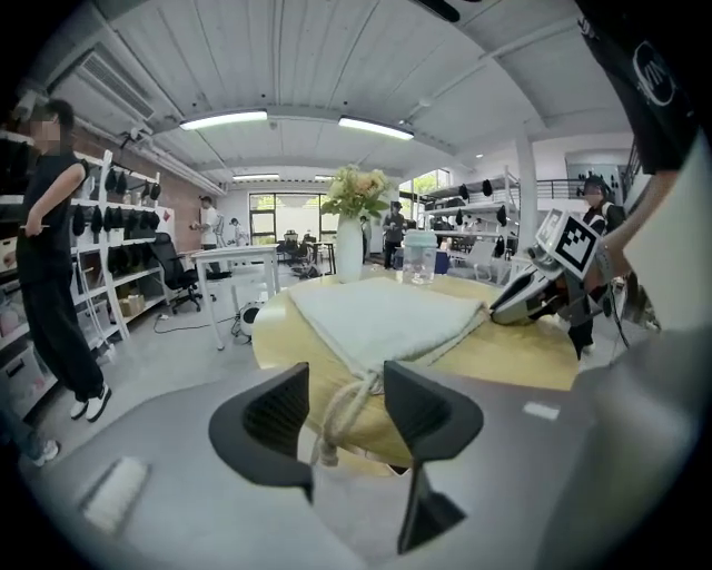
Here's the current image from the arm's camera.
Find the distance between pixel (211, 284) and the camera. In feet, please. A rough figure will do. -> Pixel (211, 284) is at a depth of 3 feet.
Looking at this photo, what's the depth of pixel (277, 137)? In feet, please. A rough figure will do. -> Judging by eye, pixel (277, 137) is 8 feet from the camera.
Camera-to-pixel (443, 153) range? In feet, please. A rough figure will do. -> Relative to the camera, pixel (443, 153) sits at a depth of 10 feet.
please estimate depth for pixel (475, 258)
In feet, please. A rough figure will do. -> Looking through the camera, pixel (475, 258) is about 7 feet away.
